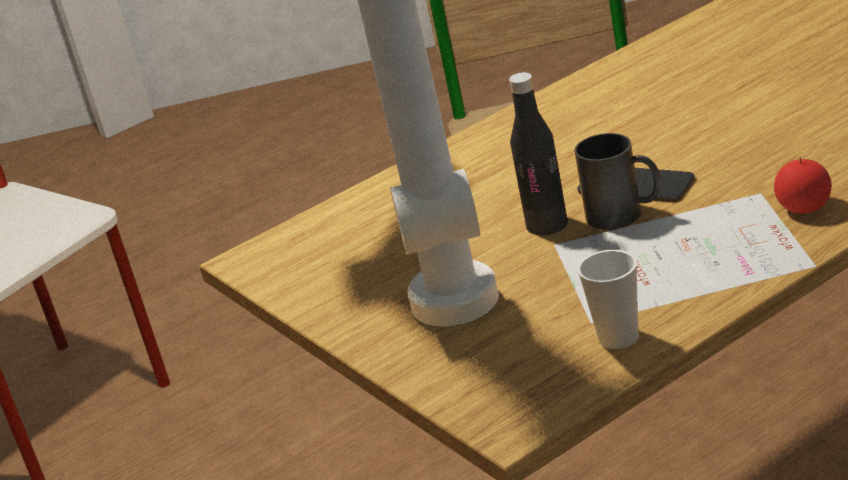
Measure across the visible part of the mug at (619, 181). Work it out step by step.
Actual size ≈ 13.1 cm
Edges: (612, 133), (627, 225)
Size in the image = √((627 - 612)² + (225 - 133)²) = 93 px
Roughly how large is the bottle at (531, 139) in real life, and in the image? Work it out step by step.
Actual size ≈ 23.7 cm
Edges: (519, 73), (549, 234)
Size in the image = √((549 - 519)² + (234 - 73)²) = 164 px
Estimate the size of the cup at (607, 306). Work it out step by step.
Actual size ≈ 12.0 cm
Edges: (606, 250), (609, 348)
Size in the image = √((609 - 606)² + (348 - 250)²) = 98 px
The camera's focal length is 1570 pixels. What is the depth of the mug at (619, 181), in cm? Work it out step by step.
Distance = focal length · actual size / size in the image = 1570 · 13.1 / 93 = 221.2 cm
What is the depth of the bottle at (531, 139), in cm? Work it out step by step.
Distance = focal length · actual size / size in the image = 1570 · 23.7 / 164 = 226.9 cm
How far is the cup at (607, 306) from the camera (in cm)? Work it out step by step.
Distance = focal length · actual size / size in the image = 1570 · 12.0 / 98 = 192.2 cm
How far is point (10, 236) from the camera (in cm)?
340.8
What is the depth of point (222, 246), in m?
4.16
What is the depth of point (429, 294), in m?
2.05
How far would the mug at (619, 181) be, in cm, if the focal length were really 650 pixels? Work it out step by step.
Distance = focal length · actual size / size in the image = 650 · 13.1 / 93 = 91.6 cm
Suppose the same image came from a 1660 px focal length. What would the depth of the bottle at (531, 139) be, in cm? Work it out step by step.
Distance = focal length · actual size / size in the image = 1660 · 23.7 / 164 = 239.9 cm
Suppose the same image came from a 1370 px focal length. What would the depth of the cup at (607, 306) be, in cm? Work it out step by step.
Distance = focal length · actual size / size in the image = 1370 · 12.0 / 98 = 167.8 cm
